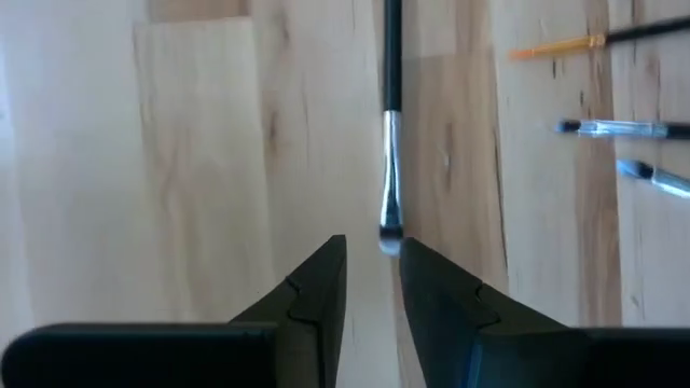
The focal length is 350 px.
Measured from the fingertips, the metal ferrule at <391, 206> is 0.024 m away.
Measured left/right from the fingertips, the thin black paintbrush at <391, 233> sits 0.006 m to the right.
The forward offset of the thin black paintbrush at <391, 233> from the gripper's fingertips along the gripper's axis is 0.018 m.
